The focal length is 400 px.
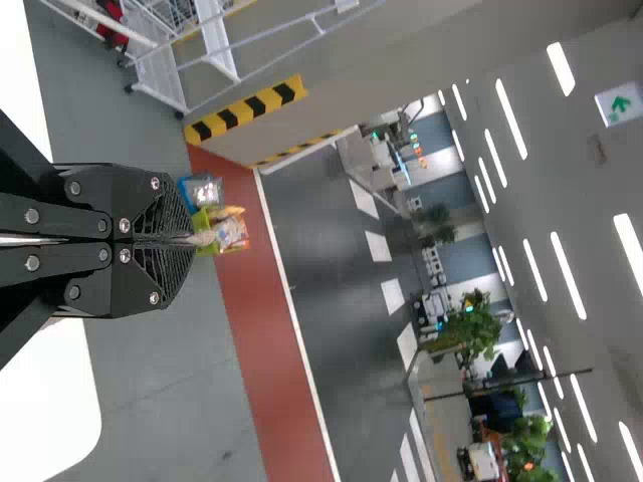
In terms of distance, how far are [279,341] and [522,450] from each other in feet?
36.663

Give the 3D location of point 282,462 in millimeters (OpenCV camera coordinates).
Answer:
(-254, 1319, 2308)

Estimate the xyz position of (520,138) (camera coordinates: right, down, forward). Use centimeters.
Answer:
(282.6, -146.5, 570.7)

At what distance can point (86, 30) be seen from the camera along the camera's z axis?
1885mm

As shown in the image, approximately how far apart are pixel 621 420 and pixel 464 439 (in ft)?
15.424

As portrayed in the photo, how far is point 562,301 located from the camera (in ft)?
21.508

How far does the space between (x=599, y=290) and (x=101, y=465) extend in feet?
16.704

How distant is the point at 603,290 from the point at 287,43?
4364mm

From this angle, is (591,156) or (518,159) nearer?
(591,156)

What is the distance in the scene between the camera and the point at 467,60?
7.802 ft

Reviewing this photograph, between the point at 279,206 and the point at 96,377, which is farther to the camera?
the point at 279,206

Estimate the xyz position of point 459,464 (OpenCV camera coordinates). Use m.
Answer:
(2.605, 4.424, 7.655)

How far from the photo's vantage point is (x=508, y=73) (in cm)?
537.8

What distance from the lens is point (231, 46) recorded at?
1.890 m

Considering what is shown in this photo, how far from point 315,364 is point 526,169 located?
188.75 inches

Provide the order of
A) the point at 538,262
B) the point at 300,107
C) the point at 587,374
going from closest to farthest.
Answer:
the point at 300,107 → the point at 587,374 → the point at 538,262

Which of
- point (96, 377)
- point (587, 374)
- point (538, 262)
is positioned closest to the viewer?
point (96, 377)

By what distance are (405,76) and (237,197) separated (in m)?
1.371

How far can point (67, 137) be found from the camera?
158.7cm

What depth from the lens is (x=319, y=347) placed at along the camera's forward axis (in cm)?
336.1

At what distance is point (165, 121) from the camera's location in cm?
226.9

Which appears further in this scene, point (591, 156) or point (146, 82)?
point (591, 156)

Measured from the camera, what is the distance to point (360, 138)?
7054 millimetres
